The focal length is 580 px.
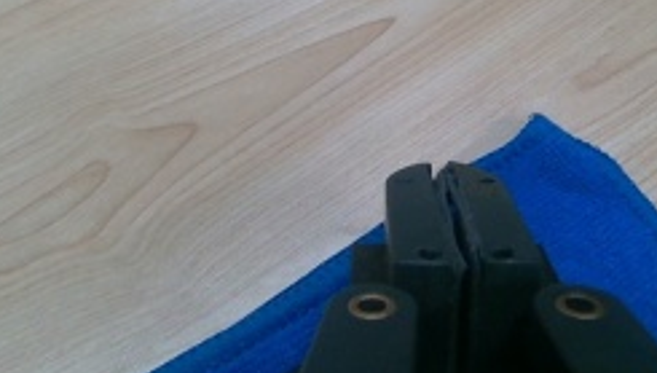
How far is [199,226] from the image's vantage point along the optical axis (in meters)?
0.16

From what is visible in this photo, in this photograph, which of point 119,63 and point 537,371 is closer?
point 537,371

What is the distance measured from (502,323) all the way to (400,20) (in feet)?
0.43

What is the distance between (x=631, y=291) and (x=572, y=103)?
6.1cm

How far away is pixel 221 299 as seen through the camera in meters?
0.15

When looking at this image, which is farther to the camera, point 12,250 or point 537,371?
point 12,250

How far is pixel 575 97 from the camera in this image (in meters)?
0.18

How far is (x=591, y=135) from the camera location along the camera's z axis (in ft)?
0.57

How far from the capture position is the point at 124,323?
0.14 m

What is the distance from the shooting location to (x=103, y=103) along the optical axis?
171 millimetres

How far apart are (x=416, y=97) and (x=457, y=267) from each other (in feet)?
0.34

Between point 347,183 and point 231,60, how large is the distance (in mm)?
53

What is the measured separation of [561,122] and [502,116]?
0.062 feet

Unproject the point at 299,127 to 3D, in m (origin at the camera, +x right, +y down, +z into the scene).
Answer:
(-0.008, -0.017, 0.170)

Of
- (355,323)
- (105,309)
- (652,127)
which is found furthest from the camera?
(652,127)

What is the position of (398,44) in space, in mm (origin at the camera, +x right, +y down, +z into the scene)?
(23, -45, 184)

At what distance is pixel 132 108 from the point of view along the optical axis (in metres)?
0.17

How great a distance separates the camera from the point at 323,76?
17.8 cm

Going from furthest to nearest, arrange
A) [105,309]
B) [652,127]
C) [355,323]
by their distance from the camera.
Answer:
[652,127], [105,309], [355,323]

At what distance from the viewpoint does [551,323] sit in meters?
0.07

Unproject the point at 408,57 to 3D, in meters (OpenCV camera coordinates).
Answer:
(0.026, -0.041, 0.182)

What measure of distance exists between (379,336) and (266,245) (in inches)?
3.55
